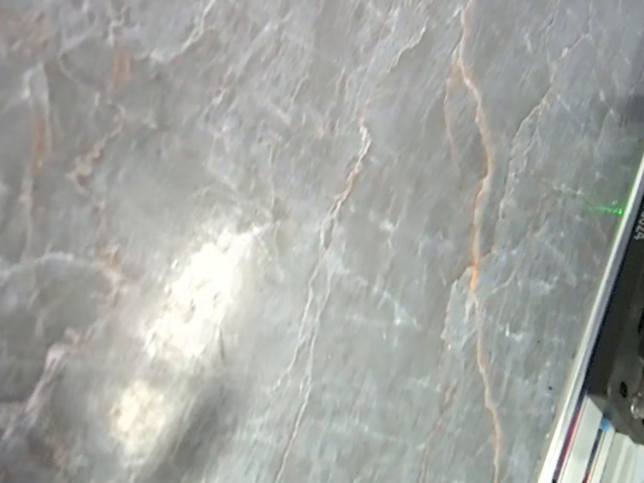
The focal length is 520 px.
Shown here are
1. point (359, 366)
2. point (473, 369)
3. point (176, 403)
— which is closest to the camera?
point (176, 403)

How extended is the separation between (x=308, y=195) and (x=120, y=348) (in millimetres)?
61

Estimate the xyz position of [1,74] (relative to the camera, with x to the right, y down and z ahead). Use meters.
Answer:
(-0.058, -0.028, 0.088)

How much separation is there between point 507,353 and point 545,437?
5.1 cm

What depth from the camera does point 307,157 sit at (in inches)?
5.42

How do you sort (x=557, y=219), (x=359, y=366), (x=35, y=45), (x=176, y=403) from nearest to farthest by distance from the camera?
1. (x=35, y=45)
2. (x=176, y=403)
3. (x=359, y=366)
4. (x=557, y=219)

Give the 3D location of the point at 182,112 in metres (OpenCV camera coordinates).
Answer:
(-0.031, -0.026, 0.113)

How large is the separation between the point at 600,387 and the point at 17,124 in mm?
255

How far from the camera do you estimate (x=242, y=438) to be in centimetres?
12.6

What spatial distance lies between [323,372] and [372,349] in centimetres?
2.0

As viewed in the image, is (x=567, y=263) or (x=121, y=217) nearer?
(x=121, y=217)

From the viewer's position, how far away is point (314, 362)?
5.57 inches

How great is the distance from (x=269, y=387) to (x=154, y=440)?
3.2cm

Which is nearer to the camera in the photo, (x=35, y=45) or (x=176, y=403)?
(x=35, y=45)

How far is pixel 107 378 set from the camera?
4.02 inches

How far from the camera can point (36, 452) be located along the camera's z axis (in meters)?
0.093

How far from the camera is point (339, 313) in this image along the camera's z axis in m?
0.147

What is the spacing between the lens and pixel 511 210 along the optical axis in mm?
205

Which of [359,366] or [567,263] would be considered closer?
[359,366]

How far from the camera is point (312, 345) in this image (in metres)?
0.141

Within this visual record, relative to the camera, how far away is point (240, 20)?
123mm

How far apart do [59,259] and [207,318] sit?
0.036 meters

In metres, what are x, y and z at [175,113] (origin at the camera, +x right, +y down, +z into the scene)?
(-0.033, -0.026, 0.112)
